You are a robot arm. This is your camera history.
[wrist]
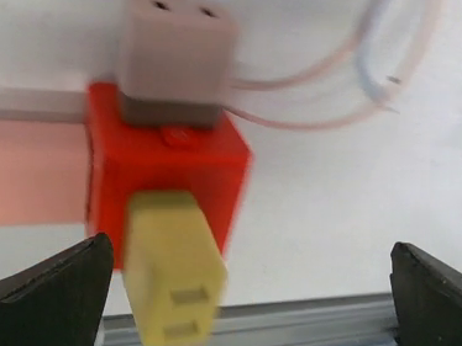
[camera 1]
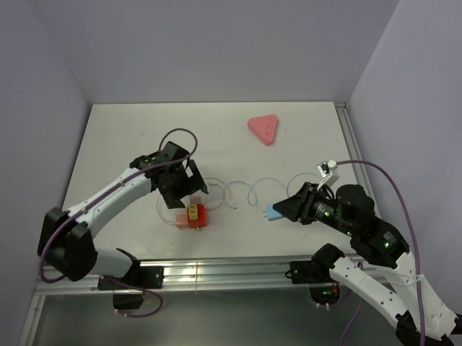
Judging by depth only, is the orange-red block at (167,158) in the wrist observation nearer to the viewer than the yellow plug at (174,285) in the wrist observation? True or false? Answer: False.
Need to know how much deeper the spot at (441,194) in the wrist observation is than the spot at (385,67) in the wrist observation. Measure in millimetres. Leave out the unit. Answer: 92
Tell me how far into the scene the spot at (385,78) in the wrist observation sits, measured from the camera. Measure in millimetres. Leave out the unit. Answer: 271
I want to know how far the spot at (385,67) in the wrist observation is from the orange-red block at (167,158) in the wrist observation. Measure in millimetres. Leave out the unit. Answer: 149
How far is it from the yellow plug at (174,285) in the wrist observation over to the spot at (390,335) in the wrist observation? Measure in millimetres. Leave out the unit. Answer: 388
